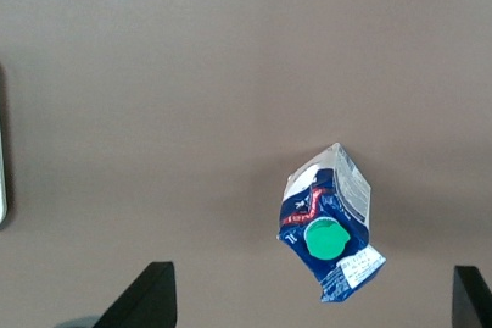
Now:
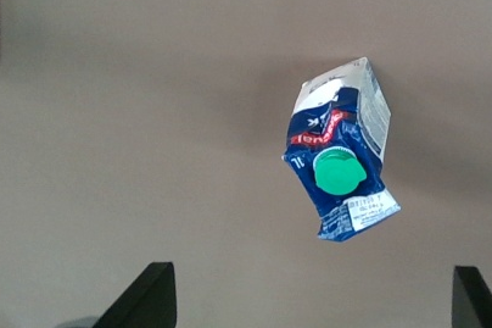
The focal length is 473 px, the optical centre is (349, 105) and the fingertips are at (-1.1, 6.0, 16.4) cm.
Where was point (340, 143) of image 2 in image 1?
[323, 214]
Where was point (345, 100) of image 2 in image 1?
[322, 179]
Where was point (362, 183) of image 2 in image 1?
[348, 244]
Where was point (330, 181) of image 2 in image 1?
[321, 248]
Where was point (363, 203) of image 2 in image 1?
[353, 261]
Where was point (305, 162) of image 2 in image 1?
[297, 237]
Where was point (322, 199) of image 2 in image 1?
[317, 266]
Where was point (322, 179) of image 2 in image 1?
[314, 248]
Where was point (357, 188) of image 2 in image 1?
[344, 249]
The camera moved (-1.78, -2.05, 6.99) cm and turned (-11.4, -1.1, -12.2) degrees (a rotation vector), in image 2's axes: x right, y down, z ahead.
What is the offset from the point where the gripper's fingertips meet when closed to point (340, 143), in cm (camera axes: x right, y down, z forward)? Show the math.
Same point in image 1: (323, 214)
Lens distortion: small
Corrected for the turn = (323, 214) rotated by (11.4, 1.1, 12.2) degrees = (321, 112)
Parallax in y = 112 - 143 = -31 px
Pixels from centre = 112 - 105 = 7 px
Depth = (focal length · move down - pixels from centre · move ahead) / parallax = (473 · (-2.05) - 7 · 6.99) / (-31) = (-969.65 - 48.93) / (-31) = -1018.58 / (-31) = 32.9 cm
Right of the camera = (x - centre x) · depth / focal length = (340 - 349) · 32.9 / 473 = -0.6 cm
Down from the camera = (y - centre y) · depth / focal length = (143 - 105) · 32.9 / 473 = 2.6 cm
Offset = (right, down, depth) - fingertips = (-0.6, 2.6, 32.9) - (-1.1, 6.0, 16.4) = (0.5, -3.4, 16.5) cm
Would closing now pinch that exact spot? no
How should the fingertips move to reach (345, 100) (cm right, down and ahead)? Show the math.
Same point in image 1: (322, 179)
Lens distortion: small
Corrected for the turn = (322, 179) rotated by (11.4, 1.1, 12.2) degrees = (326, 79)
Parallax in y = 79 - 100 = -21 px
Pixels from centre = 79 - 105 = -26 px
Depth = (focal length · move down - pixels from centre · move ahead) / parallax = (473 · (-2.05) - (-26) · 6.99) / (-21) = (-969.65 - (-181.74)) / (-21) = -787.91 / (-21) = 37.5 cm
Right of the camera = (x - centre x) · depth / focal length = (345 - 349) · 37.5 / 473 = -0.3 cm
Down from the camera = (y - centre y) · depth / focal length = (100 - 105) · 37.5 / 473 = -0.4 cm
Offset = (right, down, depth) - fingertips = (-0.3, -0.4, 37.5) - (-1.1, 6.0, 16.4) = (0.8, -6.4, 21.1) cm
Would closing now pinch that exact spot? no
